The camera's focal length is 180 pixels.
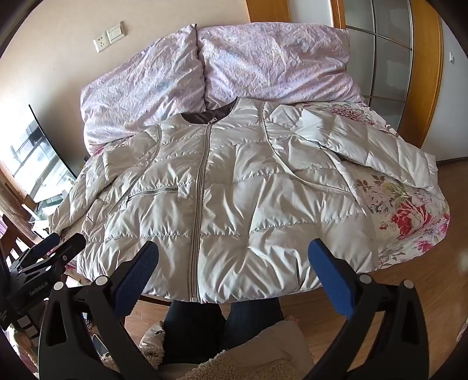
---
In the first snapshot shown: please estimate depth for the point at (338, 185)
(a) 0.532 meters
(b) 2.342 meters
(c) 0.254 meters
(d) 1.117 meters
(c)
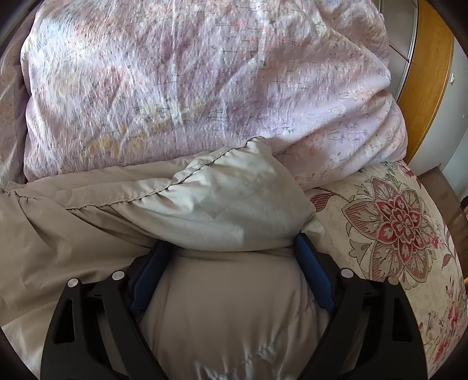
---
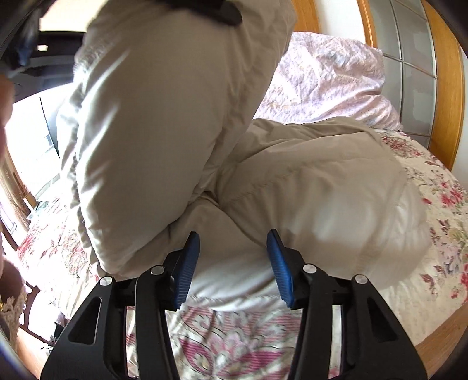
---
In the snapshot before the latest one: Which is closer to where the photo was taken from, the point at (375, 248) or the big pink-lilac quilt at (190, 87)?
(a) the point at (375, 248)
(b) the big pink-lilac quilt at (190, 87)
(b)
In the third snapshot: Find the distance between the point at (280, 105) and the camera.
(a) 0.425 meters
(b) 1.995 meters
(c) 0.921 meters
(a)
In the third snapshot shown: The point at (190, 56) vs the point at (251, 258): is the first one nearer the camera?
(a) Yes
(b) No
(a)
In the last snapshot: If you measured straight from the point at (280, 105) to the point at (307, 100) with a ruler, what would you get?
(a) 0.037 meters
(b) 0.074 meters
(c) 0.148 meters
(b)
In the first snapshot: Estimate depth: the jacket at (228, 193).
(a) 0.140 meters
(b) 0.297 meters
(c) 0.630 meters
(b)
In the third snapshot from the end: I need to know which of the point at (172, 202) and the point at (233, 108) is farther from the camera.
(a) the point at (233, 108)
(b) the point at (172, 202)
(a)
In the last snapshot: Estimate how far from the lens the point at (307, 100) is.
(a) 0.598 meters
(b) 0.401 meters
(b)
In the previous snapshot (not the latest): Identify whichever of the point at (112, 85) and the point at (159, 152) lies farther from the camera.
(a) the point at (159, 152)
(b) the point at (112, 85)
(a)
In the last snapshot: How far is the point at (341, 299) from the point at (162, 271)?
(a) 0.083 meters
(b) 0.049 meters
(a)
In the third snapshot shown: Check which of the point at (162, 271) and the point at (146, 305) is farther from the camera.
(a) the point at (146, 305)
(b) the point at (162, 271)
(b)
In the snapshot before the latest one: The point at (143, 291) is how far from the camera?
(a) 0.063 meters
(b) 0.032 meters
(a)
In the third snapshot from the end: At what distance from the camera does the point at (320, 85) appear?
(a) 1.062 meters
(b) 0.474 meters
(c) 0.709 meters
(b)
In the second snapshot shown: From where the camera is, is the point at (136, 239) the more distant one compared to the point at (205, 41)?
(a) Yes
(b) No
(a)
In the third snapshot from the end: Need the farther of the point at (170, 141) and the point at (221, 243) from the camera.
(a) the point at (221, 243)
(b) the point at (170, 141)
(b)
